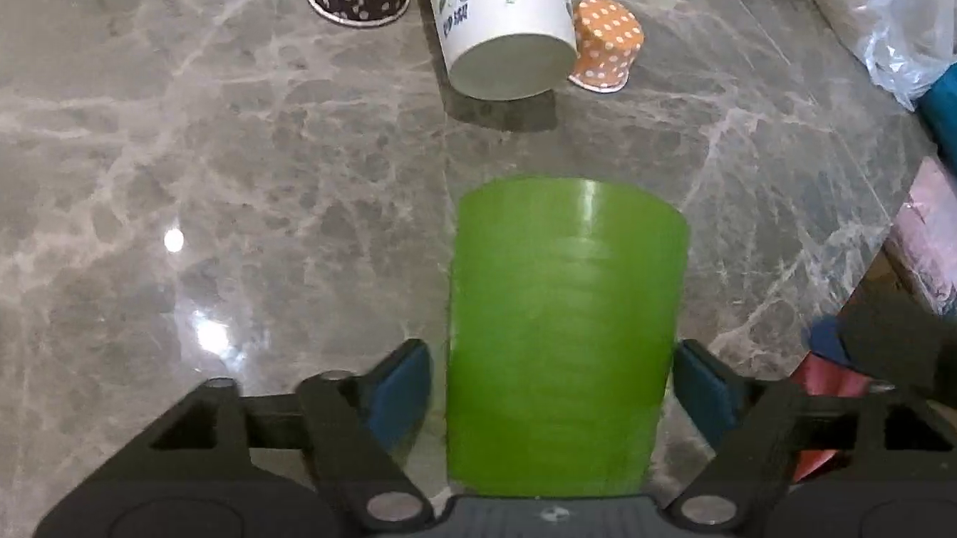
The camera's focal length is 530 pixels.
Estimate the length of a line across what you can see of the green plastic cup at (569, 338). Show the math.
Actual size ≈ 5.8 cm
Opposite edges: (450, 334), (673, 342)
Size in the image = sqrt((673 - 450)^2 + (342 - 334)^2) = 223 px
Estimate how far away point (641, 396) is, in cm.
12.9
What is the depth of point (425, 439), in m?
0.161
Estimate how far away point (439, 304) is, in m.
0.182
